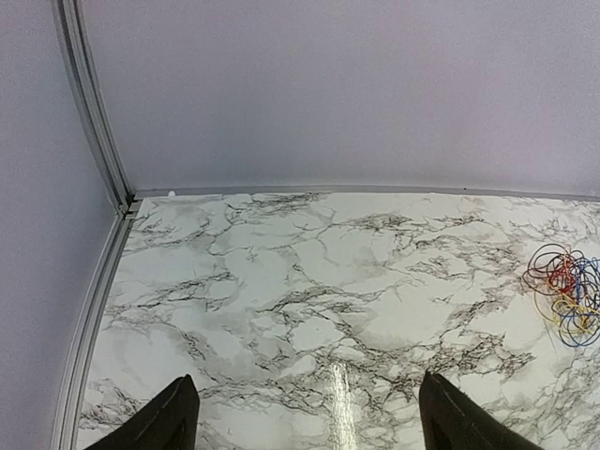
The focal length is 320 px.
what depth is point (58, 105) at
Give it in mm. 316 millimetres
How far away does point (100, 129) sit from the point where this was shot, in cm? 40.9 centimetres
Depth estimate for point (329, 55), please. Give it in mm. 381 millimetres
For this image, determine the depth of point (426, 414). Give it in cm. 8.6 centimetres
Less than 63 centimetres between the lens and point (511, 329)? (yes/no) Yes
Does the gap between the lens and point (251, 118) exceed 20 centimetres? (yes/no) Yes
